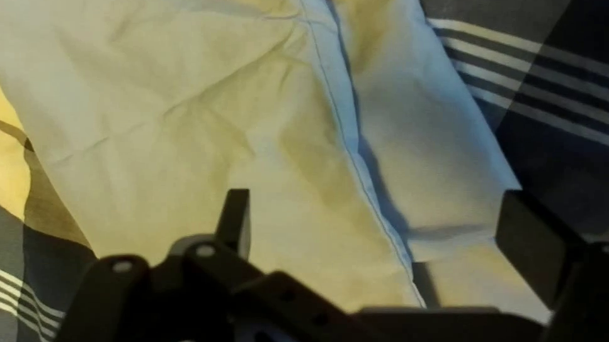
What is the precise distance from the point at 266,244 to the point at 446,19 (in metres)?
0.165

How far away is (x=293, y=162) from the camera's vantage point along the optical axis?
26.6 cm

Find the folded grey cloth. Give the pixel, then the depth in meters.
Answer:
(181, 107), 0.288 meters

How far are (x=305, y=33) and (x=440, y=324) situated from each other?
0.196 m

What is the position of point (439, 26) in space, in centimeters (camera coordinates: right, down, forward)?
(7.4, -8.0, 25.5)

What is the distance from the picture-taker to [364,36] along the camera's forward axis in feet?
0.841

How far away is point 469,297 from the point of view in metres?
0.274

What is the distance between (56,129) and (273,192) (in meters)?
0.161

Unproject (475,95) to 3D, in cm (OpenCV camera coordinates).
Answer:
(9.5, -4.2, 26.1)

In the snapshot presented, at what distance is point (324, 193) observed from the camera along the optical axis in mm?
265

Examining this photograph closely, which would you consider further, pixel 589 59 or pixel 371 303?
pixel 371 303

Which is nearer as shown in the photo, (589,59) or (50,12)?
(589,59)

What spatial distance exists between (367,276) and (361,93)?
10.6 centimetres

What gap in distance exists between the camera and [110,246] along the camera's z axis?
31.4 centimetres

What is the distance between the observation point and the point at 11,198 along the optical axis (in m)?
0.377

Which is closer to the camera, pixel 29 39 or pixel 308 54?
pixel 308 54

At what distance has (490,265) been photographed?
26.6 centimetres

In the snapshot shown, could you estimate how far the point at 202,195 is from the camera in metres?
0.292
